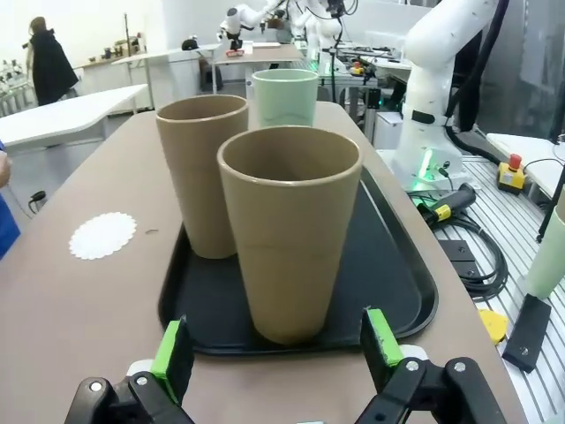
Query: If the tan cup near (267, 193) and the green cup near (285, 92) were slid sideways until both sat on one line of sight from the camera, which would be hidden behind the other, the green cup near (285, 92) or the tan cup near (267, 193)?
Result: the green cup
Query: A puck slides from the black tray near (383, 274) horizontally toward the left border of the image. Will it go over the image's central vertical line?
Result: yes
